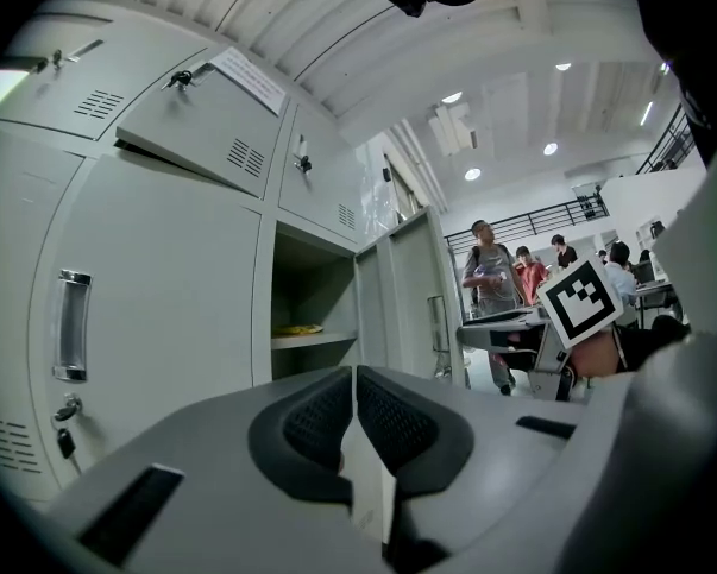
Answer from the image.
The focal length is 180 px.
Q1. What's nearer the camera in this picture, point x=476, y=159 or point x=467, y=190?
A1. point x=476, y=159

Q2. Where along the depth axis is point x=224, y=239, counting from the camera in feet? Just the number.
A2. 0.7

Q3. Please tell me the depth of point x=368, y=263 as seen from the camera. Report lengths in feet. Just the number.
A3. 1.5

